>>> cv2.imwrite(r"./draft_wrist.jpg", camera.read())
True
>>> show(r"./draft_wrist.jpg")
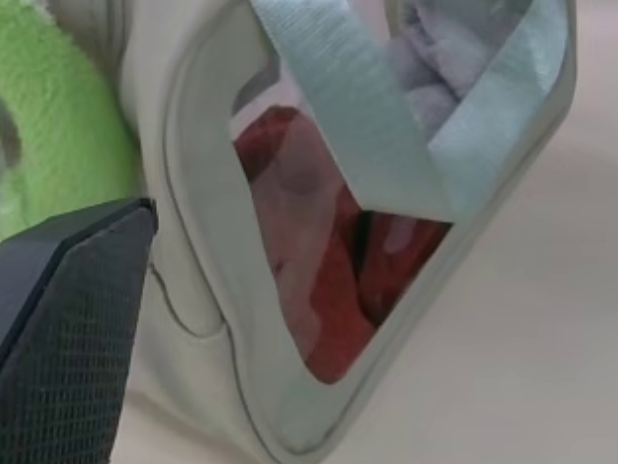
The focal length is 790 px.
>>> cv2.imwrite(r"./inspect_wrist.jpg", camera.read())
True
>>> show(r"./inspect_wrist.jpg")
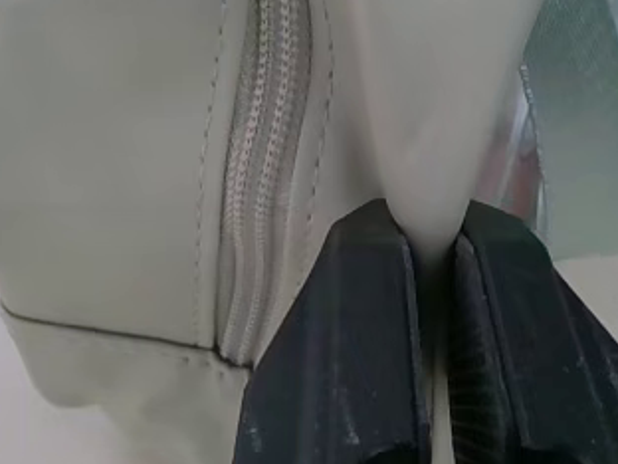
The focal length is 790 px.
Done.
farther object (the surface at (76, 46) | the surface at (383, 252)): the surface at (76, 46)
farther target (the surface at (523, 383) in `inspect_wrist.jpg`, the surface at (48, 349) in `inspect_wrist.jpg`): the surface at (48, 349) in `inspect_wrist.jpg`
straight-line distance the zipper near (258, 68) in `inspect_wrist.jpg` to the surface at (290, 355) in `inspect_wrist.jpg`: 4.7cm
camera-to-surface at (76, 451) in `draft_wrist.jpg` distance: 7.7cm
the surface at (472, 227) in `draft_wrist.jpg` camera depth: 30.2cm
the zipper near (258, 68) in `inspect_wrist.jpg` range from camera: 10.2cm
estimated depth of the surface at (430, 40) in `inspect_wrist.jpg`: 8.9cm
